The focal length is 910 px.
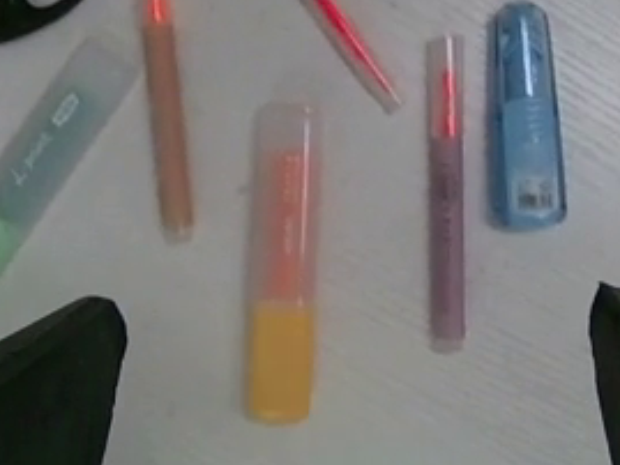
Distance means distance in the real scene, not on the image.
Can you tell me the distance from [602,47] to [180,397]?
8.26 inches

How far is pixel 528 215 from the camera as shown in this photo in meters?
0.332

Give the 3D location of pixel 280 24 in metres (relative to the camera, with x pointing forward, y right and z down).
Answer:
(0.345, -0.011, -0.079)

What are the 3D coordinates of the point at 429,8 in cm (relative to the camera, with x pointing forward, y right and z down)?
(34.3, 4.6, -8.6)

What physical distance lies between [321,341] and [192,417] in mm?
57

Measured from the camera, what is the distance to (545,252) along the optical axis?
1.134 feet

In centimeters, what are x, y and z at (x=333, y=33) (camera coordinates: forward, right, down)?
(34.4, 0.9, -7.6)

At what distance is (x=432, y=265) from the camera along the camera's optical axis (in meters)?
0.347

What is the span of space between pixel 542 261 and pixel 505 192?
0.111 ft

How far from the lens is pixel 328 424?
351 mm

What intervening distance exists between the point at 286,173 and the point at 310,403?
0.290 ft

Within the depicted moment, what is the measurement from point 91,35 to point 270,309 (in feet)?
0.403

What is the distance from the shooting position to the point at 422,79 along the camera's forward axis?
0.344m

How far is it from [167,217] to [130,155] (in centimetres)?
2.8

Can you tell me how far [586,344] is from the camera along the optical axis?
347mm

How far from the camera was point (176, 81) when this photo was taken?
342mm

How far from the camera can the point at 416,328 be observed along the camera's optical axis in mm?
349

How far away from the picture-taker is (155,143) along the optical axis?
13.57 inches
